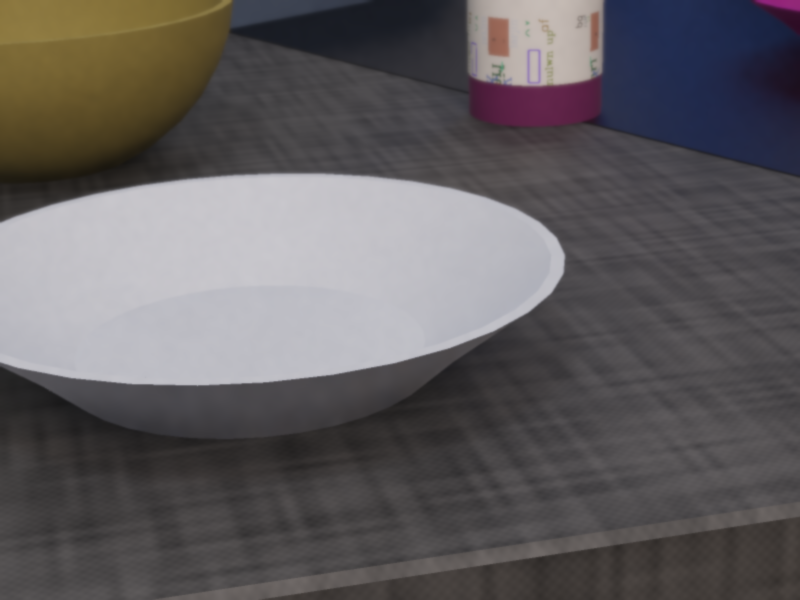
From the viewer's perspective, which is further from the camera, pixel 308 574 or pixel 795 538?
pixel 795 538

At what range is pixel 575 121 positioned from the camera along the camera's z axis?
0.578 metres

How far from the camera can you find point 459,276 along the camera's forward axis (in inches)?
15.38

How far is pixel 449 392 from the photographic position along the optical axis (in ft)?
1.163

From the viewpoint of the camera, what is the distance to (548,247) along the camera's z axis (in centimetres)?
37.0

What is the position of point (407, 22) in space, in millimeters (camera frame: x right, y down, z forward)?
(4, -134, 775)

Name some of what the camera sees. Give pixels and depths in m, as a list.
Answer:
- plate [261, 297]: 0.404 m

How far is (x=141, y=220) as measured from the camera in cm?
41.9

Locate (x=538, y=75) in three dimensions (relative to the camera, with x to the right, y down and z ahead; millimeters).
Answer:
(49, -80, 568)

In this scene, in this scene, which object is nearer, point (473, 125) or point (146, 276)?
point (146, 276)

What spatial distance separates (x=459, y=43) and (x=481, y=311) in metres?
0.374

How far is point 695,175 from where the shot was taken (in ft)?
1.681

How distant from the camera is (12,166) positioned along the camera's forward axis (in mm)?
507

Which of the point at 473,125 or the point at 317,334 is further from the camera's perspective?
the point at 473,125

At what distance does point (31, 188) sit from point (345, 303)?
165 millimetres

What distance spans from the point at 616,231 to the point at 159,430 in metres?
0.175

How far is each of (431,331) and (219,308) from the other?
0.185 feet

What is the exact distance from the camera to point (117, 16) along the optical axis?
596 mm
